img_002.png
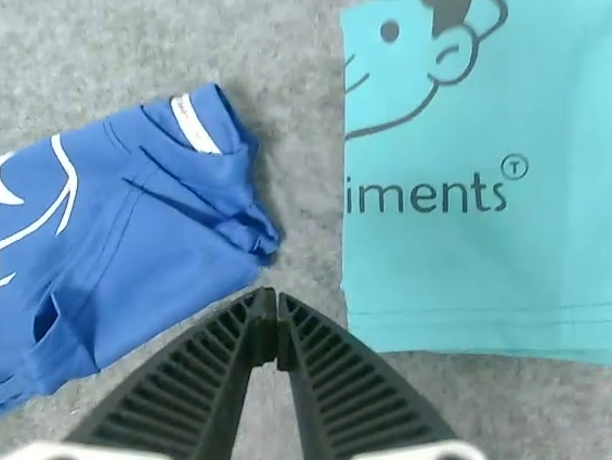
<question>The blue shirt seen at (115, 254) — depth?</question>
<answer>Depth: 26.6 cm.</answer>
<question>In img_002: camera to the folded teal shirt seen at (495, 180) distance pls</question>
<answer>The camera is 21.7 cm from the folded teal shirt seen at (495, 180).</answer>
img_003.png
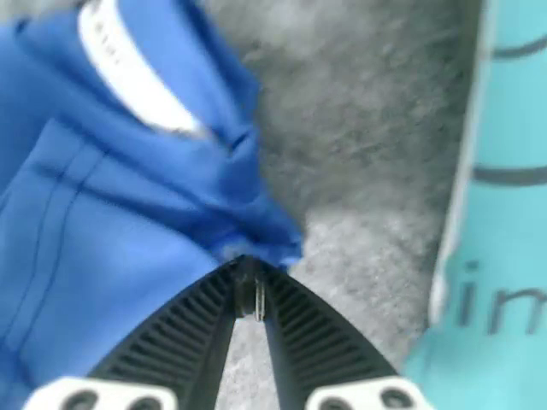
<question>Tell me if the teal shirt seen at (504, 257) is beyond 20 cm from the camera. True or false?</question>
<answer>False.</answer>
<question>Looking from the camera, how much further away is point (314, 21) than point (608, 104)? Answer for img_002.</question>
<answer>Roughly 8.9 cm.</answer>
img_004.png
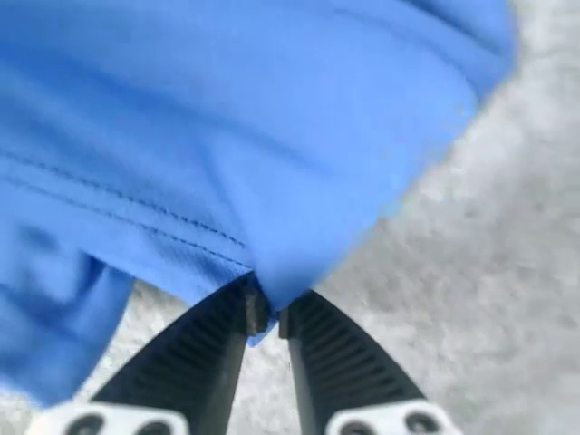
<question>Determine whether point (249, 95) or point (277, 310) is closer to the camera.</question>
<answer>It's point (249, 95).</answer>
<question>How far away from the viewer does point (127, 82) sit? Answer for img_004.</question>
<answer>Around 10.3 cm.</answer>
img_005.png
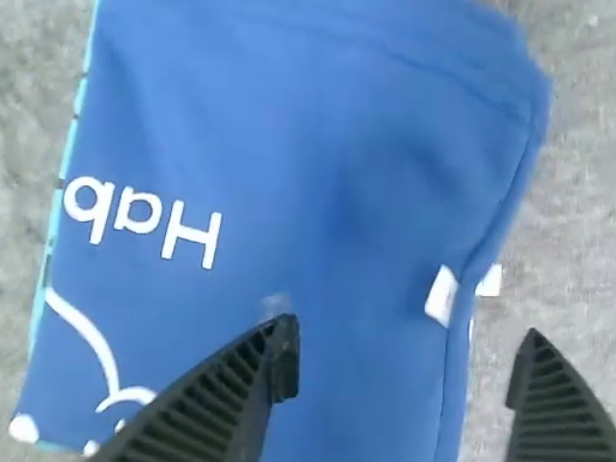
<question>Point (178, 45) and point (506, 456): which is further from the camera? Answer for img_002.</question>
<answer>Point (178, 45).</answer>
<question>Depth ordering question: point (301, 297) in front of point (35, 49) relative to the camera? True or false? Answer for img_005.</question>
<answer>True.</answer>
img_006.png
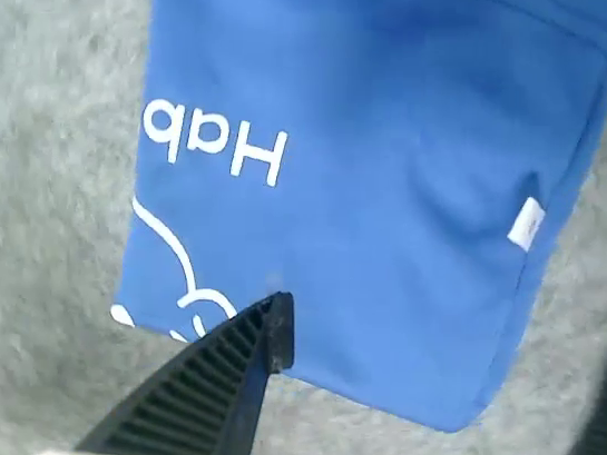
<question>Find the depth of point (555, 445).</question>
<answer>Looks like 20.8 cm.</answer>
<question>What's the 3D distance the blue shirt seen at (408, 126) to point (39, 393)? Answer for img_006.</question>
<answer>My estimate is 21.2 cm.</answer>
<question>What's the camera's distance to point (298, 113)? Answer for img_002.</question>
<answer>28.8 cm, roughly.</answer>
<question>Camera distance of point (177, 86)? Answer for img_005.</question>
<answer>Maybe 19.2 cm.</answer>
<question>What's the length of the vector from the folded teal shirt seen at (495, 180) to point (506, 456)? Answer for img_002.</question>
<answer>I'd say 14.2 cm.</answer>
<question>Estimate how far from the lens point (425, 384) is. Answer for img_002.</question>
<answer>The camera is 26.0 cm from point (425, 384).</answer>
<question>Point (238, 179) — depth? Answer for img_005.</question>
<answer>The depth is 19.5 cm.</answer>
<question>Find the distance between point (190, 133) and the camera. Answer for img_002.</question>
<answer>26.8 cm.</answer>
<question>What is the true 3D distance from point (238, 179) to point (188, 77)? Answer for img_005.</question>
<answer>Best guess: 3.9 cm.</answer>
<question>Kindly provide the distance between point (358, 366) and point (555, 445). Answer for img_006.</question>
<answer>Estimated: 9.0 cm.</answer>
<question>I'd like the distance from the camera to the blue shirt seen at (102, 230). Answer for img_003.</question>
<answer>The camera is 12.7 cm from the blue shirt seen at (102, 230).</answer>
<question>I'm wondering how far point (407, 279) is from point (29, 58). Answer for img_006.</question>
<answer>17.0 cm</answer>
